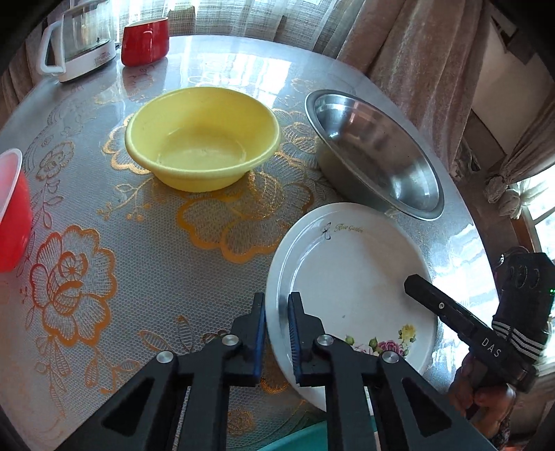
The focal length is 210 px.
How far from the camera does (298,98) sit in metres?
0.249

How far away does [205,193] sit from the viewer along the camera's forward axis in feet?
0.485

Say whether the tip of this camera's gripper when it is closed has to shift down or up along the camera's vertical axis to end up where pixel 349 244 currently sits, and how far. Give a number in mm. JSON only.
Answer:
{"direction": "up", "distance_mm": 33}

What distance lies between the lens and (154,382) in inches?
2.08

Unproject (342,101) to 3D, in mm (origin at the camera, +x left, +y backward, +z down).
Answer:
(-69, -177, -145)

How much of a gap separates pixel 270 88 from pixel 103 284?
29.8 centimetres

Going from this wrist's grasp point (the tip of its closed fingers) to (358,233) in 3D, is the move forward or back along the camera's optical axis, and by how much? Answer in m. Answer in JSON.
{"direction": "forward", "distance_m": 0.026}

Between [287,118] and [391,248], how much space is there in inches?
7.03

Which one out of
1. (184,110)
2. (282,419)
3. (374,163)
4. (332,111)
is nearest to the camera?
(282,419)

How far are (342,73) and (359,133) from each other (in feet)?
1.192

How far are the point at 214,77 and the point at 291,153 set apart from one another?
18.3cm

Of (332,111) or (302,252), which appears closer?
(302,252)

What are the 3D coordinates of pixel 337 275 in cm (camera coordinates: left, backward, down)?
(-4.4, -14.5, 2.4)

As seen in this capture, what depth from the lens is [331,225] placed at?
0.472ft

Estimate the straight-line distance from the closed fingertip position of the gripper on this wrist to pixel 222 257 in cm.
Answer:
4.2

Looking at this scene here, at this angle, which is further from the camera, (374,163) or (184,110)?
(374,163)

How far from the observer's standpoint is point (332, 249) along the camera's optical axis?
147 millimetres

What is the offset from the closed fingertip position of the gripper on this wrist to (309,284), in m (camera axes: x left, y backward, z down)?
(-0.022, -0.004, -0.007)

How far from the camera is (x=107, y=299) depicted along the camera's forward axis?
0.322 ft

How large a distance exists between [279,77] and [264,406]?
1.327ft

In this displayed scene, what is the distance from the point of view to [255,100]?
15.0 centimetres

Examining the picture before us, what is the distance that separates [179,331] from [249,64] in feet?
1.302

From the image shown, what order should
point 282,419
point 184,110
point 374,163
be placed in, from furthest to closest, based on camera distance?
point 374,163
point 184,110
point 282,419

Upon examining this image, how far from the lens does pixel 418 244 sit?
7.78 inches

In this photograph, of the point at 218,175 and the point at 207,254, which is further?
the point at 207,254

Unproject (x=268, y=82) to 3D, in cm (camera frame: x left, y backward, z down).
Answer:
(1.1, -25.1, -23.5)

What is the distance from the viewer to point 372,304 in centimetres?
14.6
